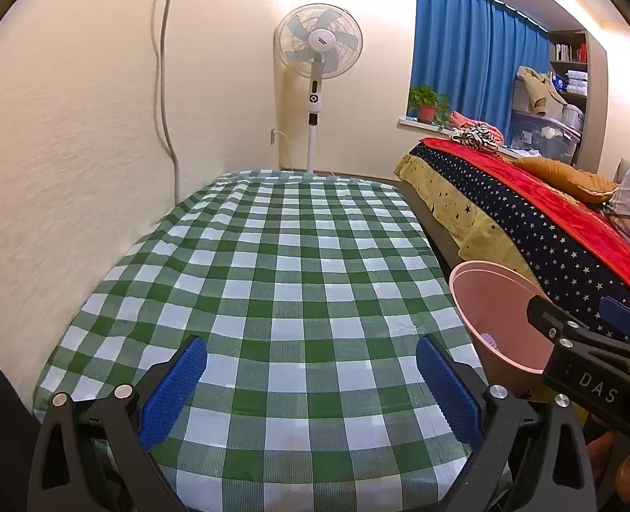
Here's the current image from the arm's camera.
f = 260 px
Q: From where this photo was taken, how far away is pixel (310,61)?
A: I'd say 1075 millimetres.
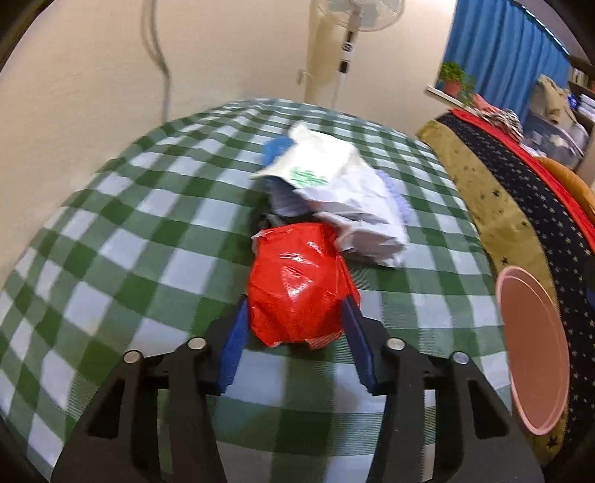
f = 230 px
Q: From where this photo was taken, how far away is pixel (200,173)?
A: I'd say 215 millimetres.
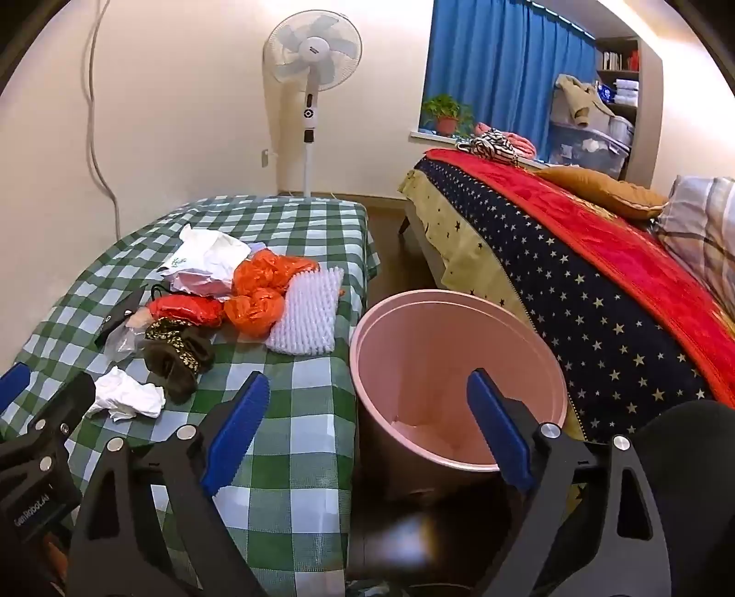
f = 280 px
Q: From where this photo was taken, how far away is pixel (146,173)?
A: I'd say 424 millimetres.
